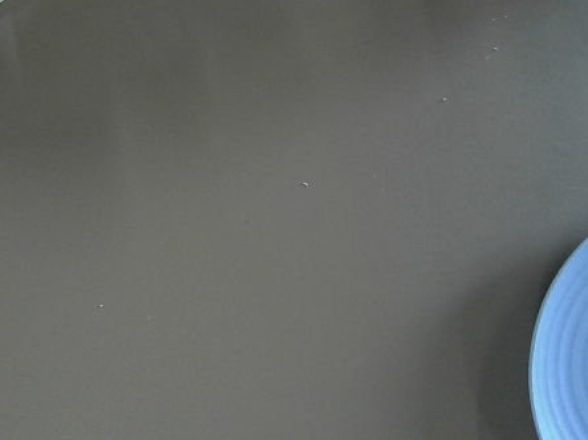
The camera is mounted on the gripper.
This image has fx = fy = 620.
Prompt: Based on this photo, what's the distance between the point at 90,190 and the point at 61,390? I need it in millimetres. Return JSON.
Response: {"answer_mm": 125}

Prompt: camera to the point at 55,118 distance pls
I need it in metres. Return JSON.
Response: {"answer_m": 0.380}

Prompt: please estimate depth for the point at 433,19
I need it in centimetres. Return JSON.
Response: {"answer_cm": 39.3}

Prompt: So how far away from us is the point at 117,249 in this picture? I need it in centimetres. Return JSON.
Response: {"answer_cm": 37.9}

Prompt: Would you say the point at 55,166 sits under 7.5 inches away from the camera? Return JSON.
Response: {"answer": false}

